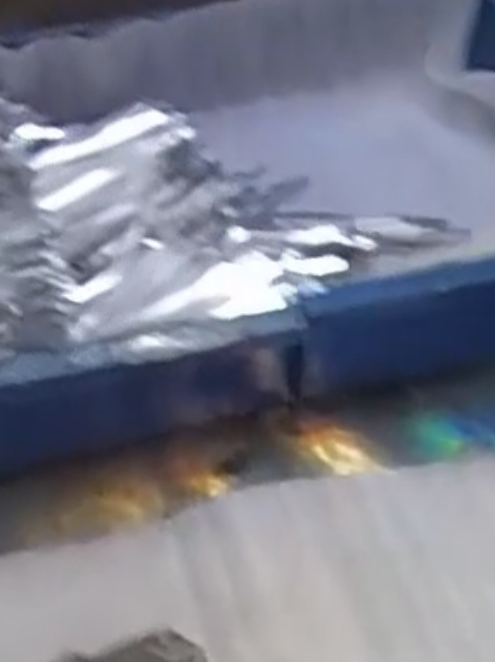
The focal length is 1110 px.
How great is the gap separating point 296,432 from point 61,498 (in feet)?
0.38

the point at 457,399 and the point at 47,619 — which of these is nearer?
the point at 47,619

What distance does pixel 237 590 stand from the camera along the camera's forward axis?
0.44 m

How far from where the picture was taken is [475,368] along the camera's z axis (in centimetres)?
55.2

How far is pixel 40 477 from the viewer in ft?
1.67

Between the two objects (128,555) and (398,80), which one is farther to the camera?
(398,80)

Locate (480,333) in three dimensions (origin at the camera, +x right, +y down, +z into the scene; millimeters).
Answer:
(110, 1, 525)

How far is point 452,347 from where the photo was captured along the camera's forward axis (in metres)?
0.53

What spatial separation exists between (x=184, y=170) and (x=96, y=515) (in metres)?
0.21

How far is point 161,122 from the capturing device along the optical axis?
0.65m

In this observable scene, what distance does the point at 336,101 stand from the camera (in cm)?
72.6

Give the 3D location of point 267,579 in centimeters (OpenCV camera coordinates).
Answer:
(0.8, 10.0, 44.5)

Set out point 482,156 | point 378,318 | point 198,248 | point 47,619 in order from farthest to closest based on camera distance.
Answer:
point 482,156, point 198,248, point 378,318, point 47,619

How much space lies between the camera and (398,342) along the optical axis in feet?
1.69

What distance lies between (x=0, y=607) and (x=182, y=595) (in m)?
0.07

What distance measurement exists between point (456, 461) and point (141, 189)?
0.23m

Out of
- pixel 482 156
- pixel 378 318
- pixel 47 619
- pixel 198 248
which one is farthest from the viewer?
pixel 482 156

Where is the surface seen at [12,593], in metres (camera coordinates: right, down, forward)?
(-0.097, 0.108, 0.455)

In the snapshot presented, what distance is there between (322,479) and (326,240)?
0.468 feet

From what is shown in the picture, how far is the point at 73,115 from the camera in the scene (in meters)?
0.69

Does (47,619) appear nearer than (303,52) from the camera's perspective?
Yes

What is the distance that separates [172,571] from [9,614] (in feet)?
0.23

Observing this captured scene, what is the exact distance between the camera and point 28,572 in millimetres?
461
